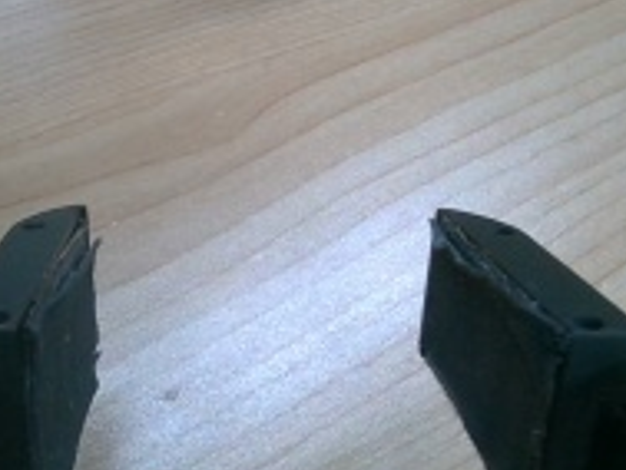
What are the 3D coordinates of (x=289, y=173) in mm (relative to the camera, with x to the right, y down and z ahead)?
(-6, -14, 166)

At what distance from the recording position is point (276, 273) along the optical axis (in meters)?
0.151

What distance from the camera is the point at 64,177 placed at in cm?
15.2

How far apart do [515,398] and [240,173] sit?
0.091 meters

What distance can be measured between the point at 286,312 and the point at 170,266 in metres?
0.026

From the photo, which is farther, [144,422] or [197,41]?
[197,41]

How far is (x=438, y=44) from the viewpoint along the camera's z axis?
0.198 meters

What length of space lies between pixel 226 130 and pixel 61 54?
0.148 ft

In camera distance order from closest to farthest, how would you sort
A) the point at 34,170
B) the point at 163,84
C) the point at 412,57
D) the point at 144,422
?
the point at 144,422 → the point at 34,170 → the point at 163,84 → the point at 412,57

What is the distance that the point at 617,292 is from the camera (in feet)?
0.547

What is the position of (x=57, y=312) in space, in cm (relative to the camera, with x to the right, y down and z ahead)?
(-3.0, 0.9, 8.2)

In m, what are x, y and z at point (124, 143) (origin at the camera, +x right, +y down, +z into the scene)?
(-0.043, -0.021, 0.160)

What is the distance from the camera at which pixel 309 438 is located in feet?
0.439

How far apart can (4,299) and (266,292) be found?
7.5 centimetres

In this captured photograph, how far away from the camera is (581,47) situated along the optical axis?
0.208 metres

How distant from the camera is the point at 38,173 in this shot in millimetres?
151

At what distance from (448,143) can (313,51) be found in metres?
0.042

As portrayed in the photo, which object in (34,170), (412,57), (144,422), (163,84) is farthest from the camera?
(412,57)

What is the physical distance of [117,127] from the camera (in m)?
0.162

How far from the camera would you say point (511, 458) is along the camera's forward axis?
0.292ft

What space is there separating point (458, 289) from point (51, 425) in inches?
2.24

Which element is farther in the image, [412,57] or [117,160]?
[412,57]

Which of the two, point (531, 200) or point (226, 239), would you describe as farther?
point (531, 200)
